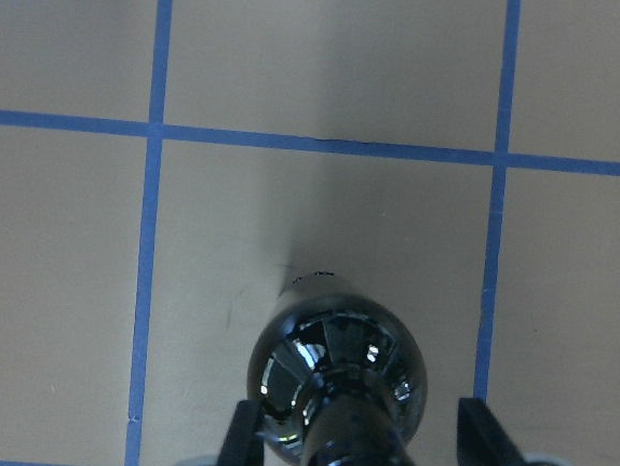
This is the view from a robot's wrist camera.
estimated depth of point <157, 214>:
13.6 inches
point <295, 81> to point <514, 98> dist:
6.1 inches
Euclidean distance point <524, 2> to point <428, 123>:
4.3 inches
3D dist point <157, 214> to point <34, 208>:
3.2 inches
